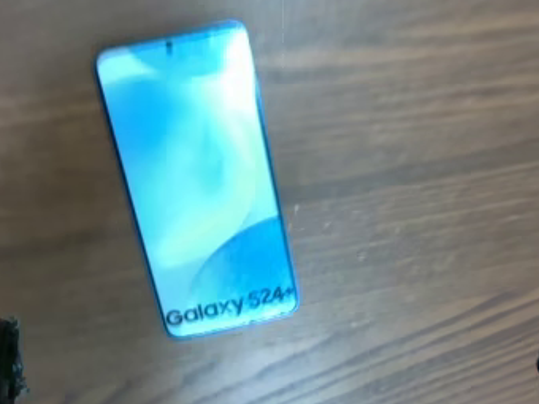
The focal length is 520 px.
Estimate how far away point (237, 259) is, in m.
0.272
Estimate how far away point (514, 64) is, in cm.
28.0
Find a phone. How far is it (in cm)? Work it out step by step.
Position in the image: (178, 81)
Opposite edges: (168, 38), (235, 327)
Size in the image = √((235 - 168)² + (327 - 38)²) = 297 px
Physical size ≈ 15.5 cm
Depth = focal length × physical size / size in the image = 520 × 15.5 / 297 = 27.1 cm
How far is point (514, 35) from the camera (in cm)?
27.7
